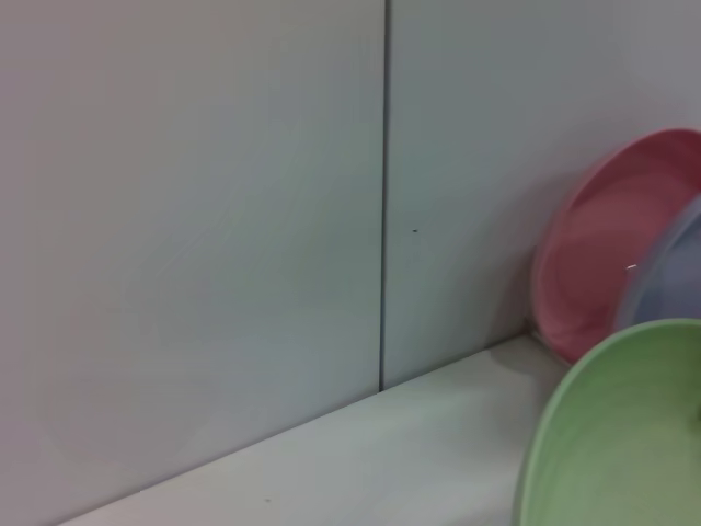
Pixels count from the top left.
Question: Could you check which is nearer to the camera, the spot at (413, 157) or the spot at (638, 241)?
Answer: The spot at (413, 157), I think.

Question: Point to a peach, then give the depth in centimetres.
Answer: I don't see any peach in this image.

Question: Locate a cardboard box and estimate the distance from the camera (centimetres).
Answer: This photo doesn't show any cardboard box.

